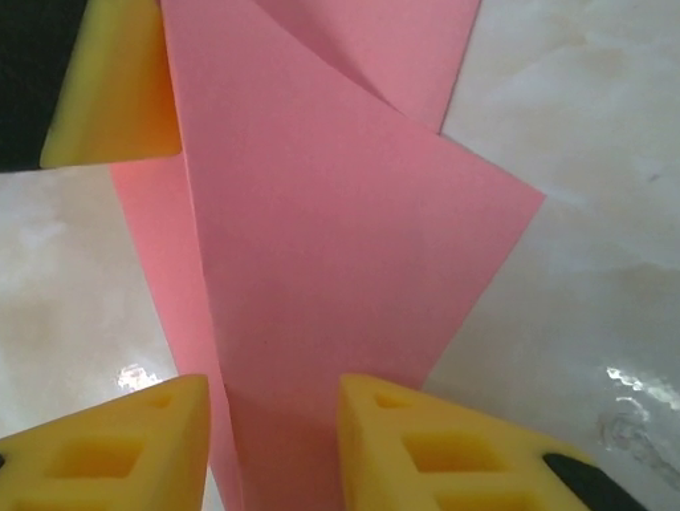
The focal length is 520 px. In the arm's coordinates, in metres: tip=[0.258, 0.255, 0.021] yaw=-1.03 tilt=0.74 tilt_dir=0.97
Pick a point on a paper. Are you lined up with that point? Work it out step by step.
Paper: at (338, 223)
Going straight down, the gripper lands at: (287, 394)
Offset right in the picture: about 0.011 m
Offset up in the picture: about 0.032 m
Picture right, in the arm's axes = (cos(yaw), sin(yaw)) = (cos(-1.03), sin(-1.03)) = (0.515, -0.857)
Picture up, in the arm's axes = (-sin(yaw), cos(yaw)) = (0.857, 0.515)
Move = offset right * picture right + offset up * picture up = 0.011 * (0.515, -0.857) + 0.032 * (0.857, 0.515) = (0.033, 0.007) m
Goal = tip + move = (0.258, 0.255) + (0.033, 0.007) = (0.291, 0.262) m
Distance to move = sqrt(0.033^2 + 0.007^2) = 0.034 m
Lined up (within 0.02 m)? 0.034 >= 0.02, so no
